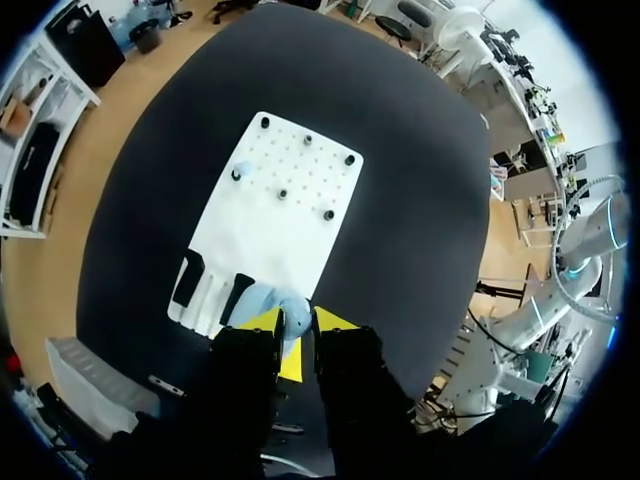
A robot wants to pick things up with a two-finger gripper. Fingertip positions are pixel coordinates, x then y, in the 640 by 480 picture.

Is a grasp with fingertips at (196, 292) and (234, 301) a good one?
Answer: No

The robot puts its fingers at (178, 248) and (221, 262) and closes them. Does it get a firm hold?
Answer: Yes

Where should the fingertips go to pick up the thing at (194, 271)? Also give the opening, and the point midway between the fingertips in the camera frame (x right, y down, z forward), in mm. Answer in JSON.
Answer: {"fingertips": [[177, 270], [210, 285]], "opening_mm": 46, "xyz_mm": [-131, 51, 218]}

